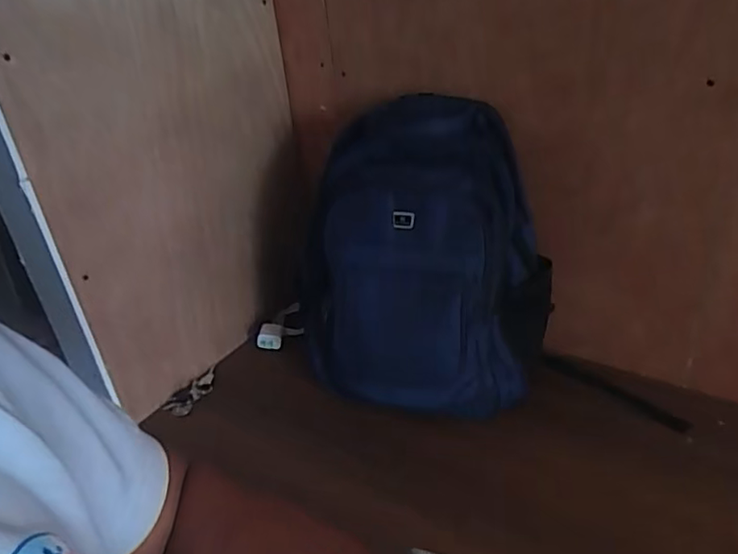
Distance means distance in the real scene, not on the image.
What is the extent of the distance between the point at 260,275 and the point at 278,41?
0.427 meters

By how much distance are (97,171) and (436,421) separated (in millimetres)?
589

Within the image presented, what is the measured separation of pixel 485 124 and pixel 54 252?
2.019 ft

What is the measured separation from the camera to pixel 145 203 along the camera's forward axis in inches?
34.15

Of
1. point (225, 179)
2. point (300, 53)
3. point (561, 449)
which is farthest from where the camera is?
point (300, 53)

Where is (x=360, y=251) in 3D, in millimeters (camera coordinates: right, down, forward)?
(-12, -37, 871)

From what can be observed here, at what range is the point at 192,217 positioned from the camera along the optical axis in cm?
93.7

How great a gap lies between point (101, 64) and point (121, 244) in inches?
9.42

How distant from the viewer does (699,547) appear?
2.238 feet

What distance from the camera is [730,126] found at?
0.724m

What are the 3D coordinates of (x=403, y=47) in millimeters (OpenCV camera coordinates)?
(58, -389, 1024)

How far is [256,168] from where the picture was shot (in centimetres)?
103.8

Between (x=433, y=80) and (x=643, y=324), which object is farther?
(x=433, y=80)

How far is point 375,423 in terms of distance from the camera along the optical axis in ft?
3.030

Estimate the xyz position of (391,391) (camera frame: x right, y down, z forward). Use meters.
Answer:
(0.034, 0.169, 0.889)

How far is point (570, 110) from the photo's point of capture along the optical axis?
82.3cm

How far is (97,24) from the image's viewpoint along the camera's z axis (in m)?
0.783

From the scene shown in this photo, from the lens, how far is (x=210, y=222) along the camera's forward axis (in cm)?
96.8

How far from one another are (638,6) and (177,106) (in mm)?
633

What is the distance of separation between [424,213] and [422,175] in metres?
0.053

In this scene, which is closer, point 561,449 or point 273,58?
point 561,449

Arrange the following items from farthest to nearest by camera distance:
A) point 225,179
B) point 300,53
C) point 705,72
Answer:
point 300,53 > point 225,179 > point 705,72

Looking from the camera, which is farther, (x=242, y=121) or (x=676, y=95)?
(x=242, y=121)
